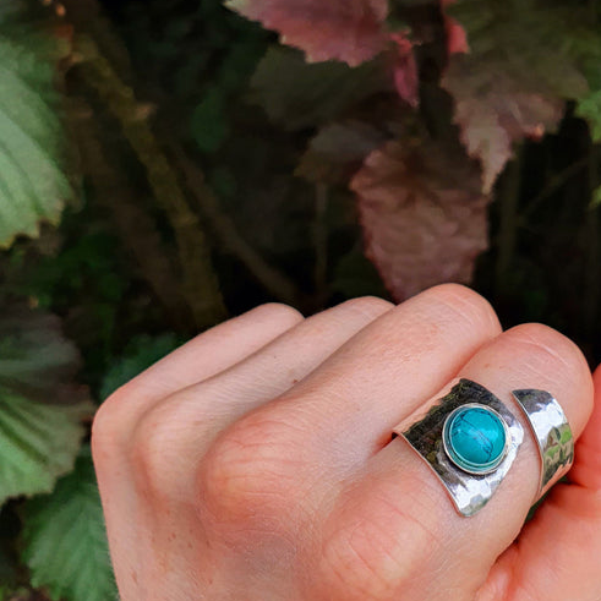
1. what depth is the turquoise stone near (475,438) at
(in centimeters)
Depth: 17.8 cm.
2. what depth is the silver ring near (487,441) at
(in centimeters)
Depth: 17.9 cm.
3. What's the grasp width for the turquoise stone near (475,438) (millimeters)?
Around 10 mm across.
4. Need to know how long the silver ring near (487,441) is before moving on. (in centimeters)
2.7 cm, roughly.
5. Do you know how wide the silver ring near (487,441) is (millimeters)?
Approximately 18 mm.
